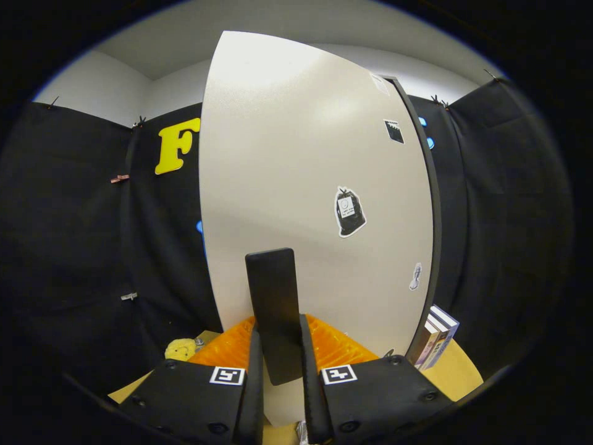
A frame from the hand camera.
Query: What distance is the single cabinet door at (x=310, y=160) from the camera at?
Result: 5.5 inches
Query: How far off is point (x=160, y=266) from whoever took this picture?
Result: 18.0 inches
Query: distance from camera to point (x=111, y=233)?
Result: 16.2 inches
